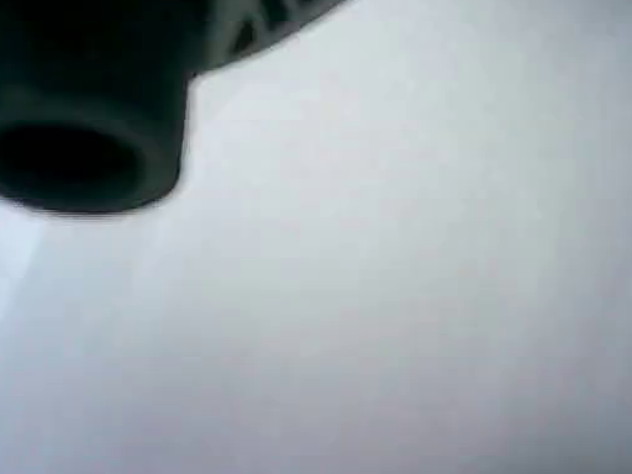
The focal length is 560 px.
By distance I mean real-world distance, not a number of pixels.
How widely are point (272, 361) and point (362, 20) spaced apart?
0.124 metres

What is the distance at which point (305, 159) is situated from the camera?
0.641 ft

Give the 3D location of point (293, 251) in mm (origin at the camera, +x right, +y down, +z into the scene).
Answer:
(-8, 5, 200)

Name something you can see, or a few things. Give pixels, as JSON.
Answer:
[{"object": "black sleeve", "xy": [68, 101]}]

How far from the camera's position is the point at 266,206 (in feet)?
0.647

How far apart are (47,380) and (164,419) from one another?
43mm

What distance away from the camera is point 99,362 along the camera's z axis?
20.3cm

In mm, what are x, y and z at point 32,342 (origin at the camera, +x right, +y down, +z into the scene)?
(-98, 37, 202)

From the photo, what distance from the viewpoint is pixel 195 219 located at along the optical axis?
7.78 inches

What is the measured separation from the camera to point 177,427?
0.207 meters

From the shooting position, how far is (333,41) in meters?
0.190

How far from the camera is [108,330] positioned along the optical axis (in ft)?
0.664

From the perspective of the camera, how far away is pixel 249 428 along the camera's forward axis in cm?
20.8

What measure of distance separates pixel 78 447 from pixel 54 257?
69 mm
